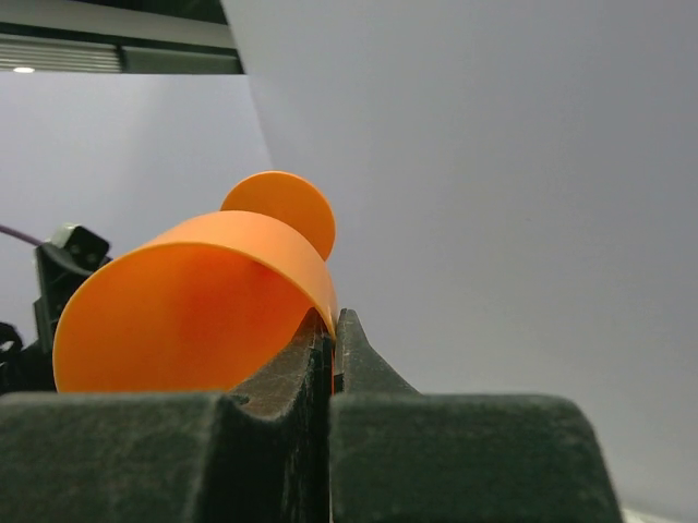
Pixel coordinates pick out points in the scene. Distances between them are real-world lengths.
Straight-line distance, the spot at pixel [334, 166] to the spot at pixel [180, 88]: 34cm.
Looking through the camera, the spot at pixel [410, 205] is about 77cm away.
For the spot at pixel [630, 181] versus the spot at pixel [180, 88], closer to the camera is the spot at pixel [630, 181].
Checking the spot at pixel [91, 324] against the spot at pixel [58, 143], the farther from the camera turns out to be the spot at pixel [58, 143].
The z-distance from the camera to the spot at pixel [334, 166] is 86cm.
The estimated depth of the spot at pixel [435, 71] from the camera is 66cm.
The real-world distance between the spot at pixel [410, 205] and the spot at pixel [435, 71] is approximately 23cm.
